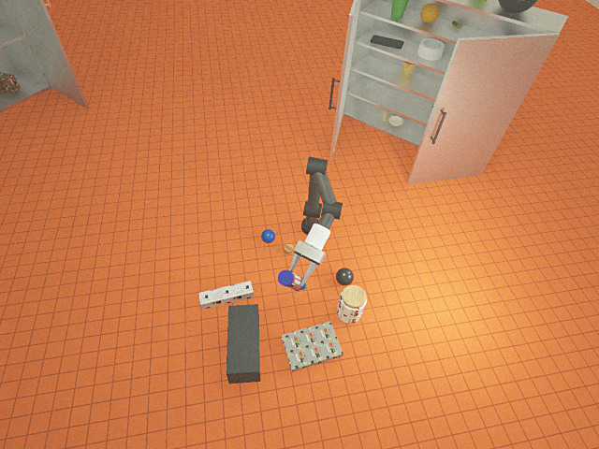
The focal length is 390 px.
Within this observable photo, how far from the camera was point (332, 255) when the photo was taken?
1535 mm

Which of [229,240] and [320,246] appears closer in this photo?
[320,246]

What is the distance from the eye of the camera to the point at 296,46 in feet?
8.479

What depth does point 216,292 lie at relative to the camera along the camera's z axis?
1.368 metres

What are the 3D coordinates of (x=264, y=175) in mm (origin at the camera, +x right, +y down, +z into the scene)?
(-162, -226, 1801)

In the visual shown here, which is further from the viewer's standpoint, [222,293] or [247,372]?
[222,293]

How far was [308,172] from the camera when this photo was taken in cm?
132.0

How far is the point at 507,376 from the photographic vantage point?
4.155 feet

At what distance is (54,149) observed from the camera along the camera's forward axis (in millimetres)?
1847

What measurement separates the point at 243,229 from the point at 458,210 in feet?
3.073

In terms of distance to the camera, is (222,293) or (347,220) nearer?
(222,293)

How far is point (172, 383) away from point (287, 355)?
36.4 cm

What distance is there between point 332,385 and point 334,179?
925 mm

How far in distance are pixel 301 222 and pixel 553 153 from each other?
4.574 feet

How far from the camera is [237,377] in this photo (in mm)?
1171

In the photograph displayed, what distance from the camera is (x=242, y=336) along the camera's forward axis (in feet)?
3.985

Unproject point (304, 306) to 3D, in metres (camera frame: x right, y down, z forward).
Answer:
(0.018, 0.291, 1.391)
